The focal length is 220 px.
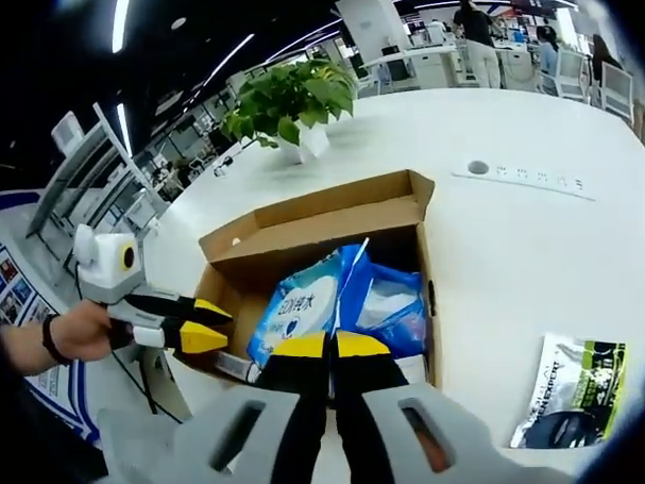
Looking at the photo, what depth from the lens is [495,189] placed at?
26.2 cm

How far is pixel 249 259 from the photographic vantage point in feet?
0.901

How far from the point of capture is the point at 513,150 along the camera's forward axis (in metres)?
0.286

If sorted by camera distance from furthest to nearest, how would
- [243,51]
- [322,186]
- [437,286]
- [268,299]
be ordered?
[243,51] → [322,186] → [268,299] → [437,286]

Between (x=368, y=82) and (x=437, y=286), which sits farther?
(x=368, y=82)

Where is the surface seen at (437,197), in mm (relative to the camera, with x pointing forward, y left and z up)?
(310, -178, 68)

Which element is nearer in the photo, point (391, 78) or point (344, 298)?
point (344, 298)

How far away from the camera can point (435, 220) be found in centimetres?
28.6

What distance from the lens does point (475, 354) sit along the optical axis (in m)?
0.159

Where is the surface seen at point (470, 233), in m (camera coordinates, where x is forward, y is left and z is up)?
(0.245, -0.191, 0.009)

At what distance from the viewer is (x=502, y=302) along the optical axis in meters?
0.174

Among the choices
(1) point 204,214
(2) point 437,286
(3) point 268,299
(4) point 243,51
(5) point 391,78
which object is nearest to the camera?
(2) point 437,286

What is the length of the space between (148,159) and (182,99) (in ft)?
5.862

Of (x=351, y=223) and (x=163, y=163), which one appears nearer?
(x=351, y=223)

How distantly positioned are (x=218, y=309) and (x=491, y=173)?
44.8 cm

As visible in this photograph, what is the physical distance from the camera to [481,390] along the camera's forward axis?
5.19 inches

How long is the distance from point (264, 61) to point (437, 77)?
4.760 m

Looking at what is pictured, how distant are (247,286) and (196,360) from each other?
5.55 inches

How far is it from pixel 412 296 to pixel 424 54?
301.9 cm

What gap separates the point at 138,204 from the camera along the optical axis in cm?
156.6

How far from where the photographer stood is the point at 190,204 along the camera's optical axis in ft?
3.125

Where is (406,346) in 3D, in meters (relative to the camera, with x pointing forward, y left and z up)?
(0.158, -0.067, -0.085)

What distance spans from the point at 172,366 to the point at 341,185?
18.52 inches
